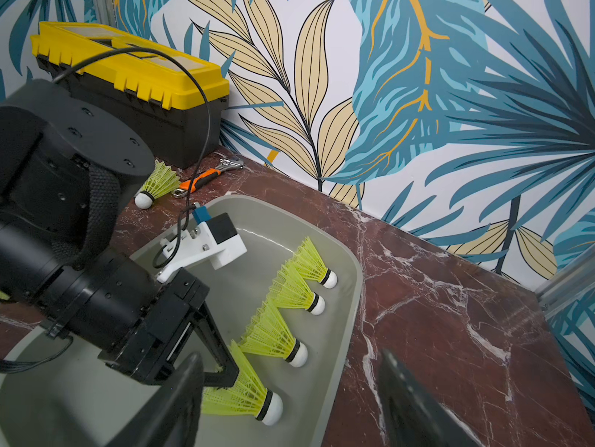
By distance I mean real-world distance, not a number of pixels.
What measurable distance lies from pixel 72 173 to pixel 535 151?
2.117 feet

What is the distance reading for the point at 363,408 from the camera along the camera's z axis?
0.295 metres

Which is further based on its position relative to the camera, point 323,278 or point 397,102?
point 397,102

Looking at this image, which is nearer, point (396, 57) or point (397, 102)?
point (396, 57)

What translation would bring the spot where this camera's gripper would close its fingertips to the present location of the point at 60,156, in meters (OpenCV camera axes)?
(-0.115, -0.081, 0.024)

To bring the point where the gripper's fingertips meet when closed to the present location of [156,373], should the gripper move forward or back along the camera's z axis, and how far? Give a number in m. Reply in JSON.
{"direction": "forward", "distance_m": 0.076}

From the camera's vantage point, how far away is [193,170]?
553 millimetres

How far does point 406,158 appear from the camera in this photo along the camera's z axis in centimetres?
54.4

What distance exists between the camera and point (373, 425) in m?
0.286

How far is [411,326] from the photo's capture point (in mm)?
395

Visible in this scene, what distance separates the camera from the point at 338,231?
522 millimetres

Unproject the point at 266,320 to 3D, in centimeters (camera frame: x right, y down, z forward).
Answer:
(-3.8, 10.8, 30.0)

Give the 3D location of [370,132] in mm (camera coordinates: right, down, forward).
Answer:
(158, -184, 546)

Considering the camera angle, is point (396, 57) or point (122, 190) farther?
point (396, 57)

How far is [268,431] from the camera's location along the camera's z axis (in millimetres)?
253

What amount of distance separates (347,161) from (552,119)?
35.0cm

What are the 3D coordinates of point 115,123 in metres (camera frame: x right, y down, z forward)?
(-0.119, -0.061, 0.159)

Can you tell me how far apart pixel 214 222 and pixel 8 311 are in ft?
0.849

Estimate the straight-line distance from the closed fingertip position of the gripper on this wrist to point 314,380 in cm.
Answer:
23.3

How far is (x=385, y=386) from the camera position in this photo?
89 millimetres

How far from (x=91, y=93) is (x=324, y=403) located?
0.660 m

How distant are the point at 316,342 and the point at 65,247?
281 millimetres

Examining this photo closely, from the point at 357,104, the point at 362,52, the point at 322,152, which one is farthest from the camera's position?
the point at 322,152

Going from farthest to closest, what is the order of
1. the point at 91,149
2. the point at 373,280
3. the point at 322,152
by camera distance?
the point at 322,152, the point at 373,280, the point at 91,149

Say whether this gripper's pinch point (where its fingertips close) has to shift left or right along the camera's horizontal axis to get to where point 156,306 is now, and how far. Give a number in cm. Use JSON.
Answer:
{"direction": "left", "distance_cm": 9.2}

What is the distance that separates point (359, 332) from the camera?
365mm

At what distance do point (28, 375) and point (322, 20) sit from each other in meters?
0.624
